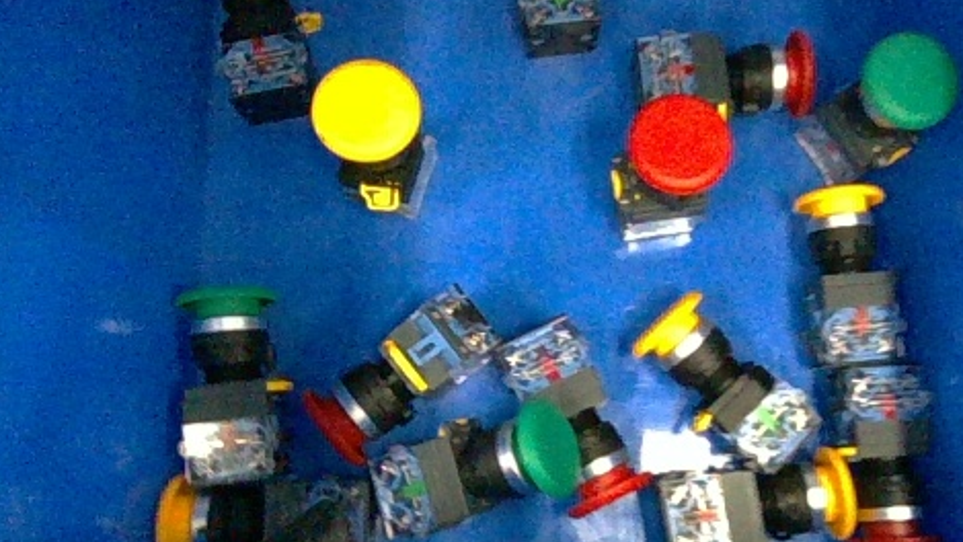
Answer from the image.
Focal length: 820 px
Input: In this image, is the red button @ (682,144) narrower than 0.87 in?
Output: No.
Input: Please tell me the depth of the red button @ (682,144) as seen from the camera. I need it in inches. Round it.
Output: Roughly 12 in.
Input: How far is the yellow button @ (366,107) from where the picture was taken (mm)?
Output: Roughly 292 mm.
